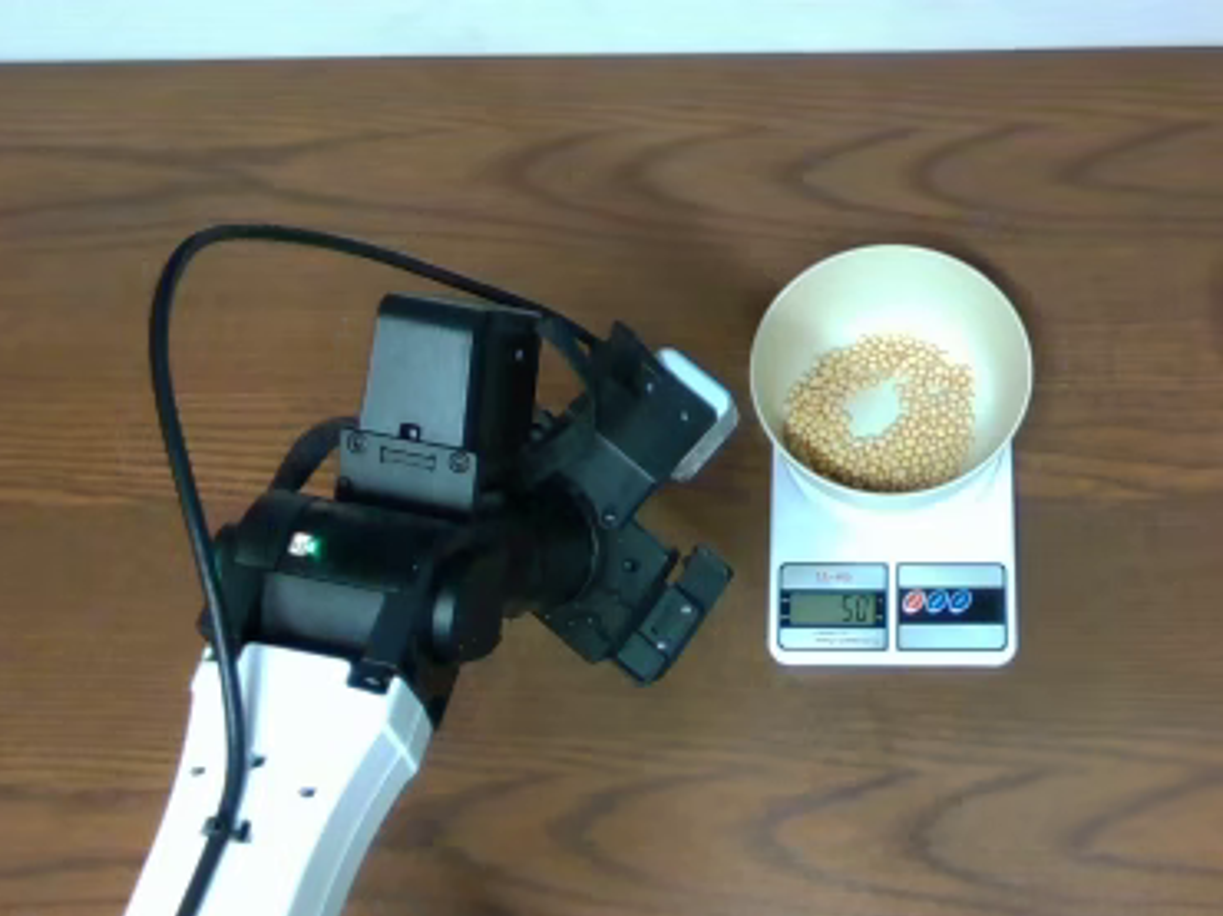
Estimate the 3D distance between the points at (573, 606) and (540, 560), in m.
0.062
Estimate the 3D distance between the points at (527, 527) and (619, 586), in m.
0.067
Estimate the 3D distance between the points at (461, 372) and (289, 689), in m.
0.128
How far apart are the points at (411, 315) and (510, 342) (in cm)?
3.9
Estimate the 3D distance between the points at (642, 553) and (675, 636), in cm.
4.4
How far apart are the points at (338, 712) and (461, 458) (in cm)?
11.1
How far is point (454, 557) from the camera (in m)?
0.499
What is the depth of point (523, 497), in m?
0.605
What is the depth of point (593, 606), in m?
0.651
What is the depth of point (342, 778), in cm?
45.5
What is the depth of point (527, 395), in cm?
56.1
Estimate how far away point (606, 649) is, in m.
0.651
